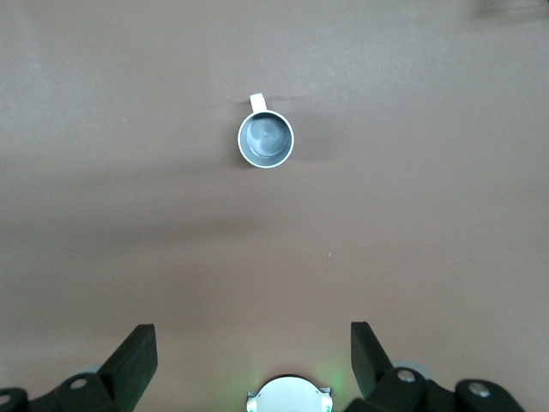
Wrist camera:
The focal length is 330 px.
Distance between end-effector fingertips and the cup? 44.6 cm
